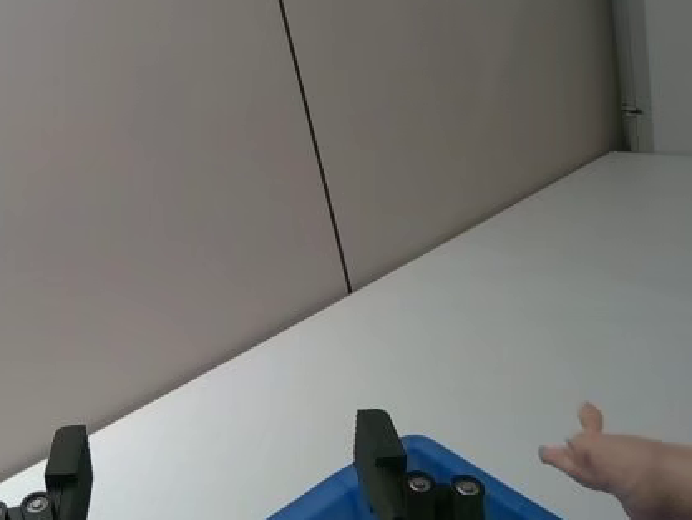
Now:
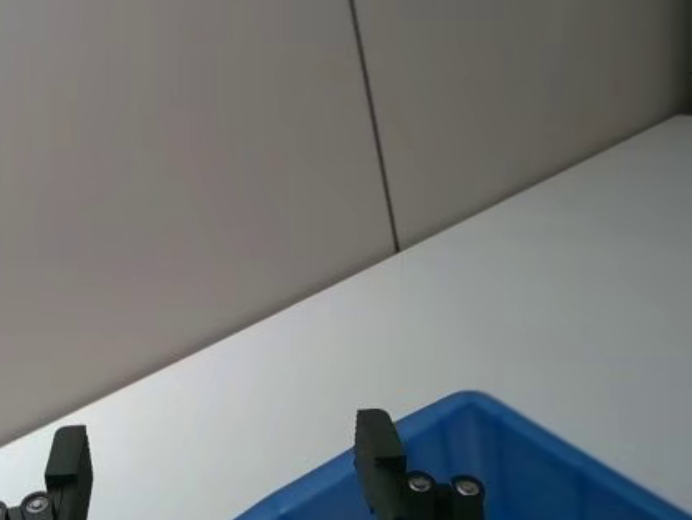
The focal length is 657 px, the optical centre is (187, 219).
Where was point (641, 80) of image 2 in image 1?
[573, 121]
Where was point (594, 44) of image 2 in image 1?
[528, 87]
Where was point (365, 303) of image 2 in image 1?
[318, 345]
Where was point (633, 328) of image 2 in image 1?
[572, 363]
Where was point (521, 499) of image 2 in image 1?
out of view
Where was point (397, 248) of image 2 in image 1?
[349, 289]
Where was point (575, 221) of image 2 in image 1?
[517, 258]
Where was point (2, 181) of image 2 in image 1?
out of view
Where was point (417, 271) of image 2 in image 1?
[368, 312]
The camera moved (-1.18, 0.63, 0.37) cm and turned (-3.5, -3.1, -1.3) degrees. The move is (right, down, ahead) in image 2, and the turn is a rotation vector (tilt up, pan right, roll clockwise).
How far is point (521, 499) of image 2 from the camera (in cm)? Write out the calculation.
Match in image 1: out of view, so can't triangulate
Depth by eye ≈ 32.1 cm
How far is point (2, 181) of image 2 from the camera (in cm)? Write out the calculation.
Match in image 1: out of view, so can't triangulate
Depth by eye ≈ 48.0 cm
